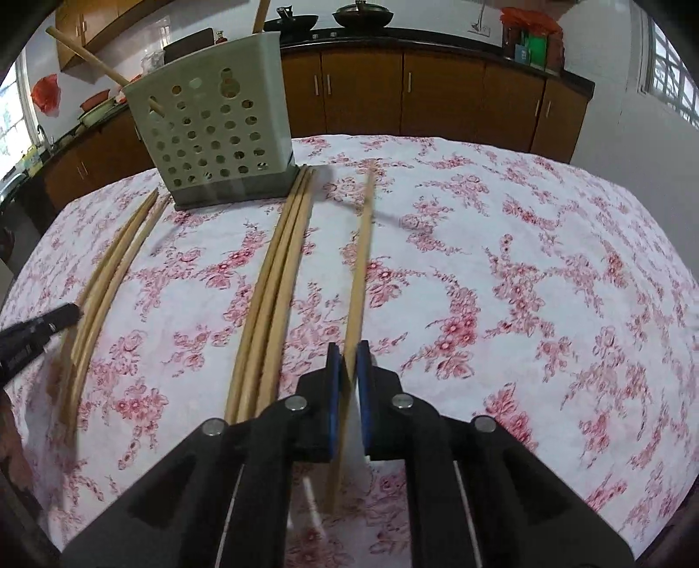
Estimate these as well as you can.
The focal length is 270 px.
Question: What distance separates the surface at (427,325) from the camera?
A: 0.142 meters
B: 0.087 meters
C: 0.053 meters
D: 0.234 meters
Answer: A

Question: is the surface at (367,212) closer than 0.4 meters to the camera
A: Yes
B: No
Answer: A

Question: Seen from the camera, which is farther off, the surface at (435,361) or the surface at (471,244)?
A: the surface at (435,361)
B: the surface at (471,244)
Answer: B

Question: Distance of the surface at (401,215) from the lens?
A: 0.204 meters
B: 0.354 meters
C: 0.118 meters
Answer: A

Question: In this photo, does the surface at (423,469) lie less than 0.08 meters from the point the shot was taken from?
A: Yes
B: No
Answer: A

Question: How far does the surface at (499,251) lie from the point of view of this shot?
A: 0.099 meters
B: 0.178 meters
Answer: B

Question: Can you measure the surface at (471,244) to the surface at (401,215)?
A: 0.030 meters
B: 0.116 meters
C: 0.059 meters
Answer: C

